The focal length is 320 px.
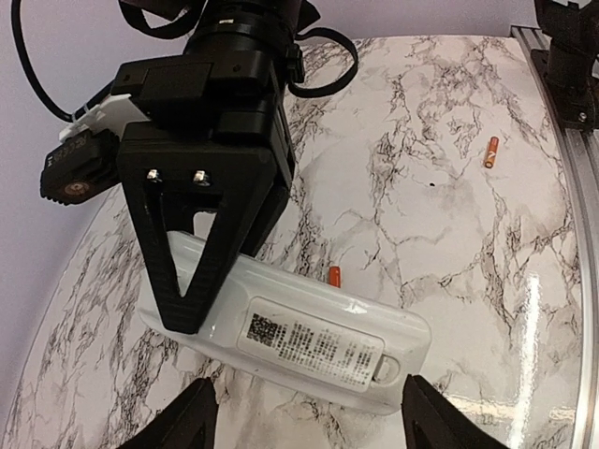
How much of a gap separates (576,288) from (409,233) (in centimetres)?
16.6

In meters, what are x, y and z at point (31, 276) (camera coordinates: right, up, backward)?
(-0.492, -0.081, -0.416)

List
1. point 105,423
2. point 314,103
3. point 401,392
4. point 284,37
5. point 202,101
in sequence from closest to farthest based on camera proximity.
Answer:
point 202,101 < point 401,392 < point 284,37 < point 105,423 < point 314,103

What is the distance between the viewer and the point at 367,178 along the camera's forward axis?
13.31 inches

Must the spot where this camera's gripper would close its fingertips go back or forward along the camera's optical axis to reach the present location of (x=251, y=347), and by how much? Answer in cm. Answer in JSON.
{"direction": "forward", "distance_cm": 2.7}

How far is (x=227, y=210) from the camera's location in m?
0.112

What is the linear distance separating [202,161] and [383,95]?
14.79 inches

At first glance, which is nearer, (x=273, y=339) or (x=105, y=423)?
(x=273, y=339)

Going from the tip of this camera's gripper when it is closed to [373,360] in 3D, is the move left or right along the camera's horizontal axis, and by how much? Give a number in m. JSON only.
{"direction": "right", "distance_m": 0.026}

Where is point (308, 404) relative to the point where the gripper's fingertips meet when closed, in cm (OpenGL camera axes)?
(0.1, -8.7, -13.7)

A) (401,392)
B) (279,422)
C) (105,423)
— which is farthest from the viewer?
(105,423)

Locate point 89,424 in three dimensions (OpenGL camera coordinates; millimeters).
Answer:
(-263, -236, -273)

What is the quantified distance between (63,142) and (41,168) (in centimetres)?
44.5

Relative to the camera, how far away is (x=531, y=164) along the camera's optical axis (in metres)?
0.277

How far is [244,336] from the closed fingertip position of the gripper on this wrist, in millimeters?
39

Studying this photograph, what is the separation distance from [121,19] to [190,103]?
0.676 m

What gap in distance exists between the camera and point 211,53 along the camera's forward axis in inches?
3.75

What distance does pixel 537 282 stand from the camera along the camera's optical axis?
0.217 meters

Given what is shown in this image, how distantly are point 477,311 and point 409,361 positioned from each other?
14.7cm

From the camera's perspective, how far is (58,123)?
43.5cm

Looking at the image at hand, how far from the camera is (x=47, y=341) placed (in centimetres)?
37.3

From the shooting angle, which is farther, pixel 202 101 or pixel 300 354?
pixel 300 354

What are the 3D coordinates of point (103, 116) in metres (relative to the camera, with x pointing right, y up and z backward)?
(-0.104, 0.059, -0.133)

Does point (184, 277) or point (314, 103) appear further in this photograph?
point (314, 103)

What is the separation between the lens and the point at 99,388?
11.69 inches

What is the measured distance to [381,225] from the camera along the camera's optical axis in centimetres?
29.9
